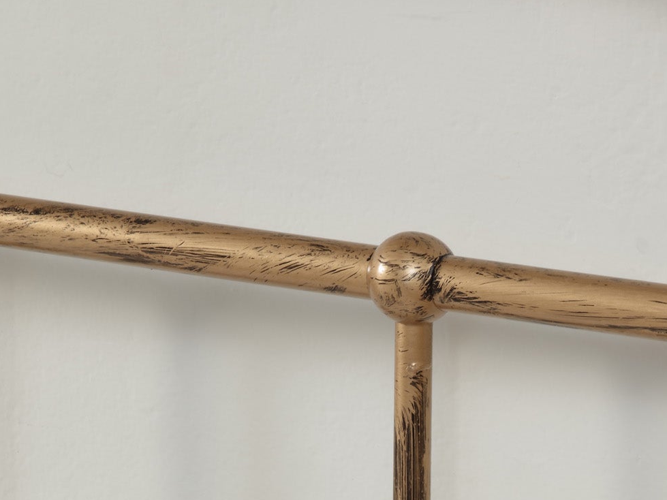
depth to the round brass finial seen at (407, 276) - 810 mm
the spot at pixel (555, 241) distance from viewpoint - 832 mm
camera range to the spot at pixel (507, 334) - 844 mm
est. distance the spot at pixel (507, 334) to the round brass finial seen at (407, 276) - 52 mm
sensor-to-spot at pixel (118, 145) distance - 899 mm
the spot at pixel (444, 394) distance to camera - 855 mm
